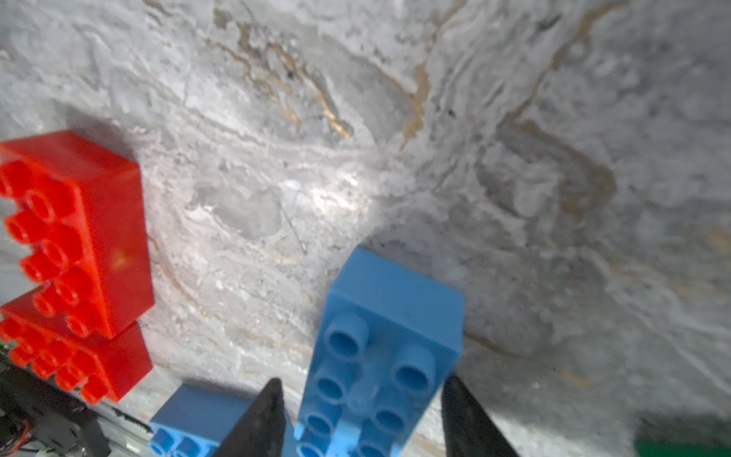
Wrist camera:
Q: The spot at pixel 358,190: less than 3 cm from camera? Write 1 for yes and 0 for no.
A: 0
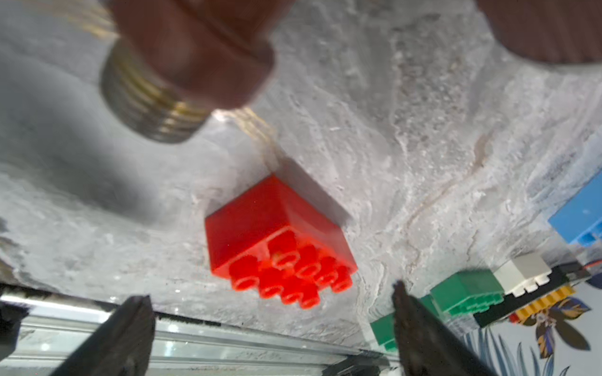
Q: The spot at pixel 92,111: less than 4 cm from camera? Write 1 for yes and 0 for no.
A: 0
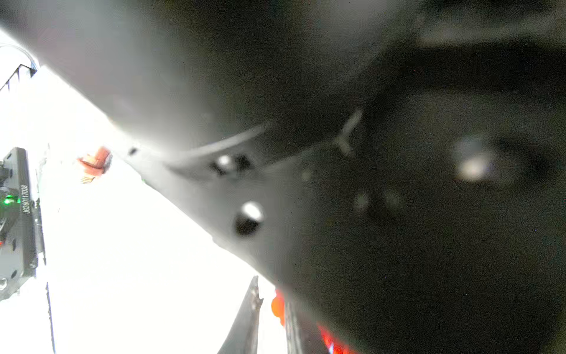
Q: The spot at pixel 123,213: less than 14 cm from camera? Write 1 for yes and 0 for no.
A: 0
